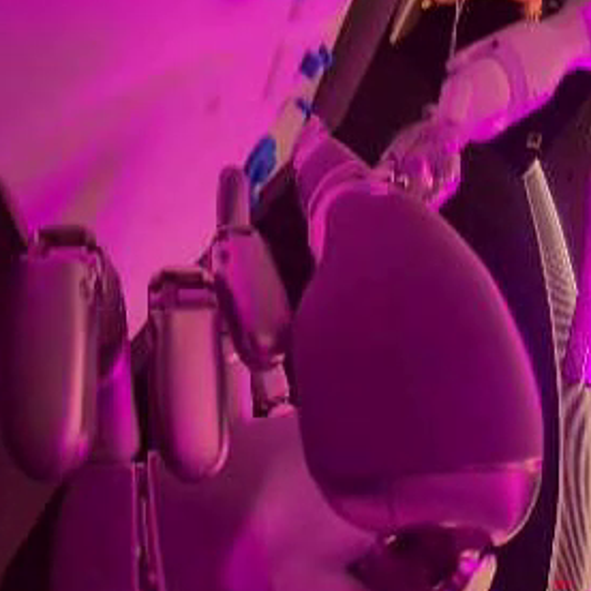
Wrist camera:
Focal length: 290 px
### From the camera, how far is the surface at (120, 110)? In meters, please. Tell me briefly.
The surface at (120, 110) has a depth from the camera of 0.110 m.

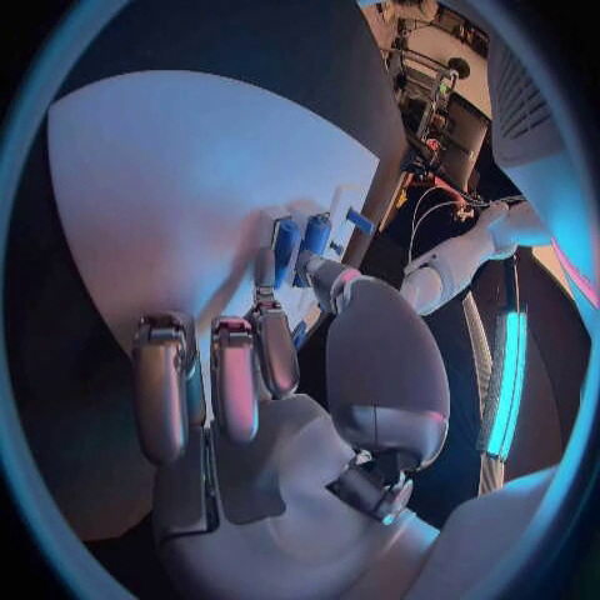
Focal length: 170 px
### From the camera, how far is the surface at (325, 230)? In meters, please. Tell me briefly.
The surface at (325, 230) has a depth from the camera of 0.144 m.

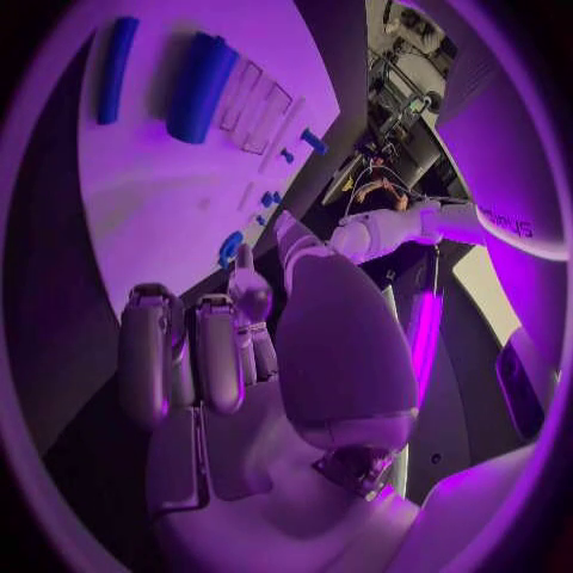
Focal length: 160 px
### From the camera, how far is the surface at (236, 186)? In meters, please. Tell me briefly.
The surface at (236, 186) has a depth from the camera of 0.213 m.

